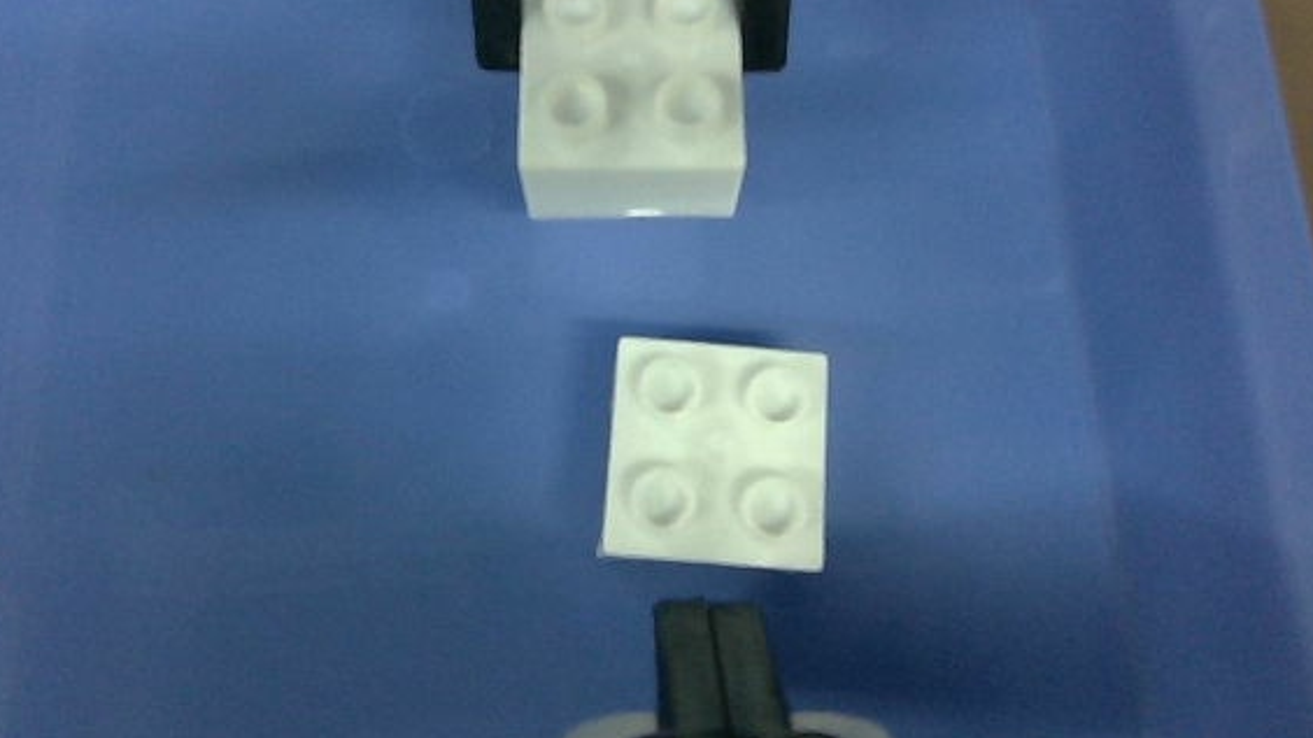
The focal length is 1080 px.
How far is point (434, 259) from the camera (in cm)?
18.1
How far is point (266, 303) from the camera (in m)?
0.178
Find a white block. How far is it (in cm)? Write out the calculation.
Position in the image: (718, 427)
Opposite edges: (711, 561), (728, 345)
Apparent size = √((728 − 711)² + (561 − 345)²) = 217 px
True size ≈ 3.1 cm
Depth = focal length × true size ÷ apparent size = 1080 × 3.1 ÷ 217 = 15.4 cm
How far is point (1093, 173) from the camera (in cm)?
18.8
